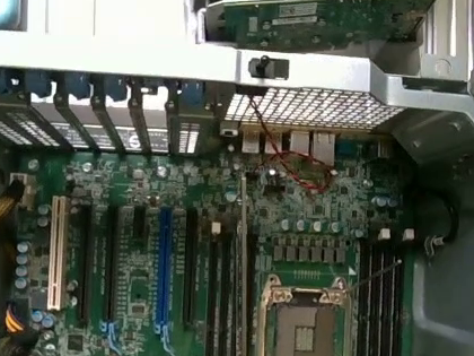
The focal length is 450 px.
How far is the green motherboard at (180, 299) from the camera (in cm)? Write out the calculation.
Real span ≈ 26.8 cm
Endpoints: (17, 302), (356, 297)
Apparent span = √((356 − 17)² + (302 − 297)²) = 339 px
Depth = focal length × real span ÷ apparent span = 450 × 26.8 ÷ 339 = 35.6 cm
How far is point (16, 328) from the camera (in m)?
0.31
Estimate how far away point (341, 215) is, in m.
0.37
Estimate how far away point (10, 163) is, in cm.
34.1
